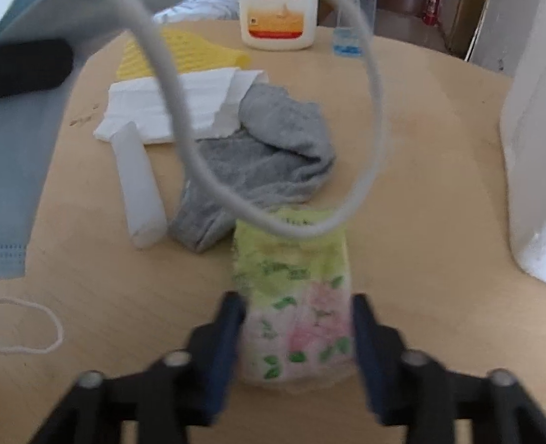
- What depth does the camera see the grey sock located at (265,152) at?
- About 17.6 cm.
- What depth does the camera see the white strip located at (140,187) at?
- About 16.2 cm.
- What depth does the camera see the surface at (323,43) at?
- About 30.1 cm.
- What depth does the camera see the surface at (185,389) at?
- About 6.9 cm.
- What depth does the camera see the surface at (479,129) at?
- About 20.6 cm.
- What depth does the camera see the surface at (462,43) at?
- About 192.0 cm.
